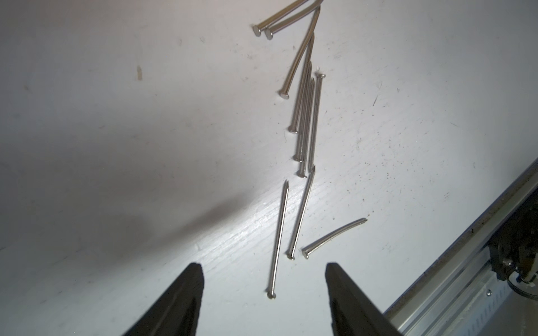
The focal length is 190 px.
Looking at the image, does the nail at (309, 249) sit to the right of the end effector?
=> yes
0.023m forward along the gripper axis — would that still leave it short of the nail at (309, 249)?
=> yes
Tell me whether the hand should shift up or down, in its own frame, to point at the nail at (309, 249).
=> down
